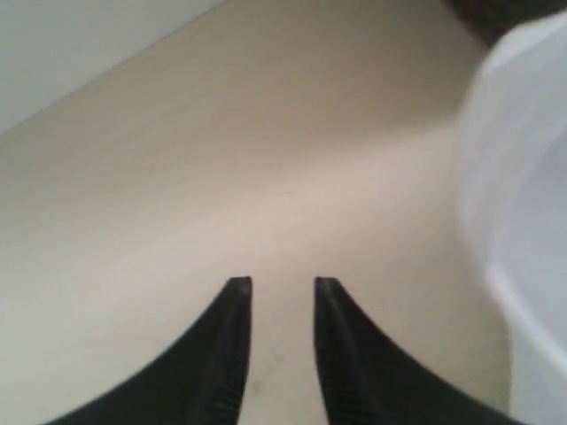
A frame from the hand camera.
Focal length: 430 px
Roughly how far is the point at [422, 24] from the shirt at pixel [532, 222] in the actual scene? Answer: It's about 16.6 centimeters.
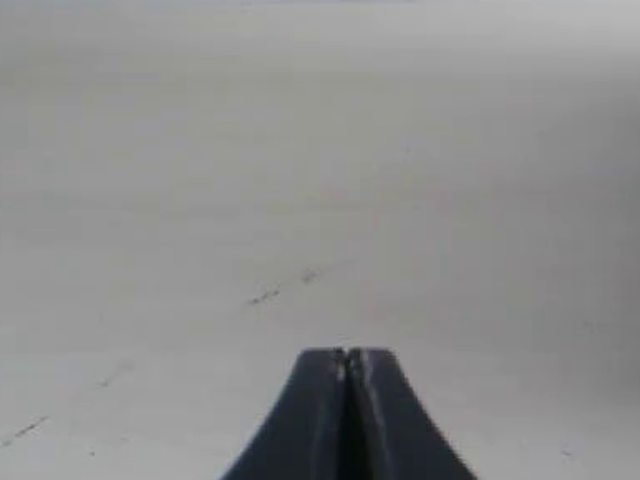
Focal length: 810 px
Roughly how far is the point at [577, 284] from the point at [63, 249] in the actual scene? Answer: It's about 25.2 centimeters.
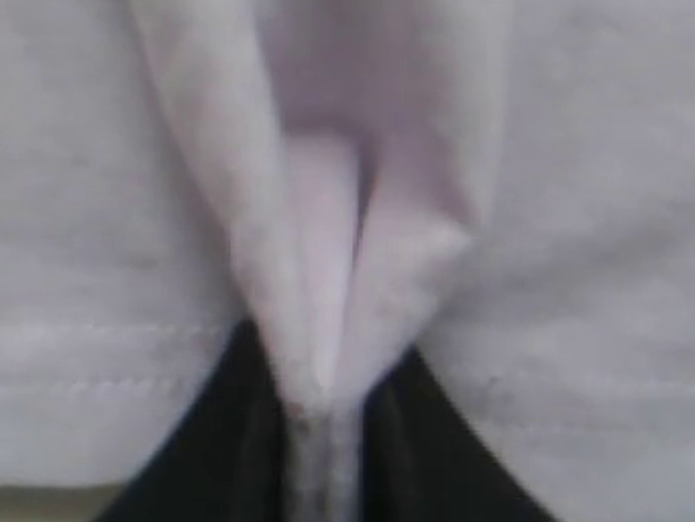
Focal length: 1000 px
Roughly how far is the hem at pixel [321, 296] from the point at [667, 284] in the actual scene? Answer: It's about 4.4 centimeters.
